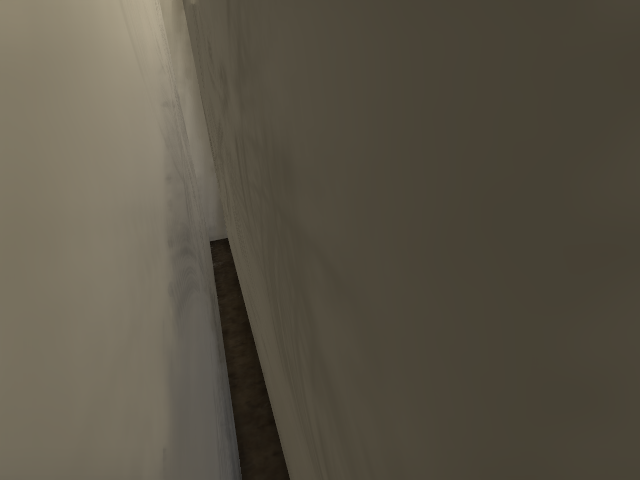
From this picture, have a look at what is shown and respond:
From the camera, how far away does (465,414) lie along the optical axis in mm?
155

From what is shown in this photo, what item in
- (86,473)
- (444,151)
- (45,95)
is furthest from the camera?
(45,95)

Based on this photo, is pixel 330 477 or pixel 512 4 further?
pixel 330 477

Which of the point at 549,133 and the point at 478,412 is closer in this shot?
the point at 549,133

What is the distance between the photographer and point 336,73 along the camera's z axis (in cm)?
21.8

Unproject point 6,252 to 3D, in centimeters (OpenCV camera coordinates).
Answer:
(-12.1, 0.5, 16.7)

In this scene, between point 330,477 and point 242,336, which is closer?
point 330,477

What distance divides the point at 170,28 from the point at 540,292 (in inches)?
135.69

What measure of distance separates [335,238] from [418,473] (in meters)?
0.14

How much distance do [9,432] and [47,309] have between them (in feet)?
0.20

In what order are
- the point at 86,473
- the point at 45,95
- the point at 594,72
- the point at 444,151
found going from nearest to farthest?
the point at 594,72 → the point at 444,151 → the point at 86,473 → the point at 45,95

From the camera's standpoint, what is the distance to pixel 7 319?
15.8 centimetres

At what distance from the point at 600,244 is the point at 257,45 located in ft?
1.34

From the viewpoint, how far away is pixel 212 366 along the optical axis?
1122mm

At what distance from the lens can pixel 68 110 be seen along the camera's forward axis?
0.29 metres

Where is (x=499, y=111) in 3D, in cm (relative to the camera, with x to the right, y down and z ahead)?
(4.4, -3.2, 10.7)

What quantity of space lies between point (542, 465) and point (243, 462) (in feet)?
5.23

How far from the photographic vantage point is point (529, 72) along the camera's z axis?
96mm

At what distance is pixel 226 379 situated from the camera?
5.712ft

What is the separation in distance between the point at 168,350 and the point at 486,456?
419 millimetres

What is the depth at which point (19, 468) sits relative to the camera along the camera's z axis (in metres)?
0.15

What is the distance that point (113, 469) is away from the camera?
0.24 meters

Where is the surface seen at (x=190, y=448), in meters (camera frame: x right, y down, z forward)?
(-0.152, 0.245, 0.511)
